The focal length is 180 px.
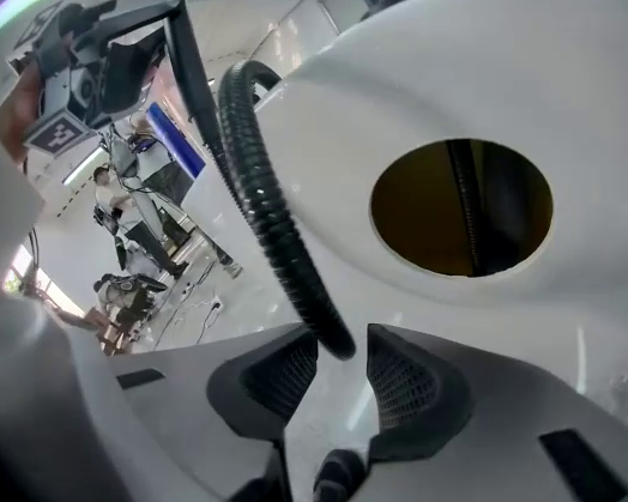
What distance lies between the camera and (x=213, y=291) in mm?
1296

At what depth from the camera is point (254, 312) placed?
34.80 inches

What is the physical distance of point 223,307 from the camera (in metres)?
1.051

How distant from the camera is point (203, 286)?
1480 millimetres

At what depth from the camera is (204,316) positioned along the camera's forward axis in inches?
44.11

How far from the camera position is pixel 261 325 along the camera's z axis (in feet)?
2.601

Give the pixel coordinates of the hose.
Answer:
[263,198]

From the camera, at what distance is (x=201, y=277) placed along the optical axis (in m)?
1.671

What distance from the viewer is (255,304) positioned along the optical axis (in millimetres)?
921
